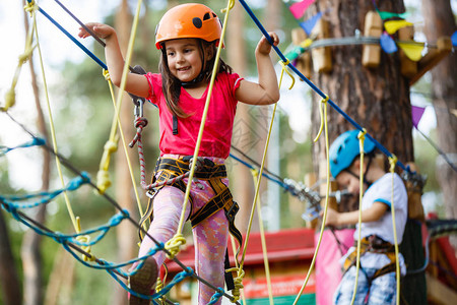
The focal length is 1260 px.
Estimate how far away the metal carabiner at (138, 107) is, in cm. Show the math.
Edges: (139, 98), (138, 118)
True size ≈ 8.5 cm
Size in pixels = √((139 − 138)² + (118 − 98)²) = 20 px
Distance = focal length × true size / size in pixels = 1260 × 8.5 / 20 = 535.5 cm
